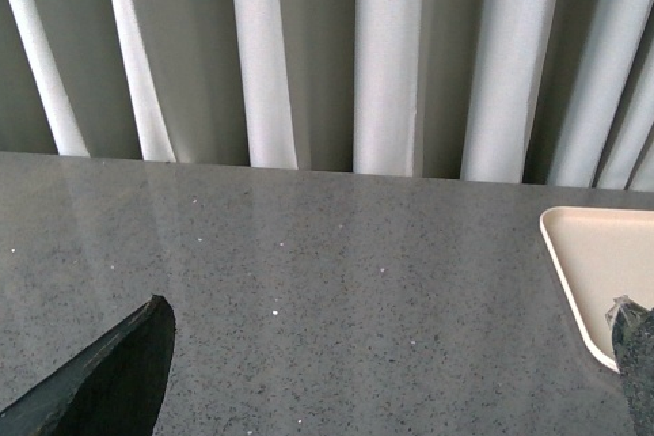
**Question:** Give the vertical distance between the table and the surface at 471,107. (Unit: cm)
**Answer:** 8.3 cm

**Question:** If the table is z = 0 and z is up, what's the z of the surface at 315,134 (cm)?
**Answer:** 3.8 cm

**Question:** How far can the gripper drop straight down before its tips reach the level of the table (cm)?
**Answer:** 24.3 cm

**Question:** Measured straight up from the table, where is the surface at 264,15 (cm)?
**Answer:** 18.9 cm

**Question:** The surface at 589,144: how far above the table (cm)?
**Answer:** 5.5 cm

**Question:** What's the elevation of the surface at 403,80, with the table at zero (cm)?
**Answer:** 12.3 cm

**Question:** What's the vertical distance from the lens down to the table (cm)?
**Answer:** 31.3 cm

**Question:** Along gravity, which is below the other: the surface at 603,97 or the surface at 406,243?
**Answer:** The surface at 406,243

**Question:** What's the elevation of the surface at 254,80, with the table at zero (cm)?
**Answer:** 11.4 cm

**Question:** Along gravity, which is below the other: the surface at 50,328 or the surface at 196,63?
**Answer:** The surface at 50,328

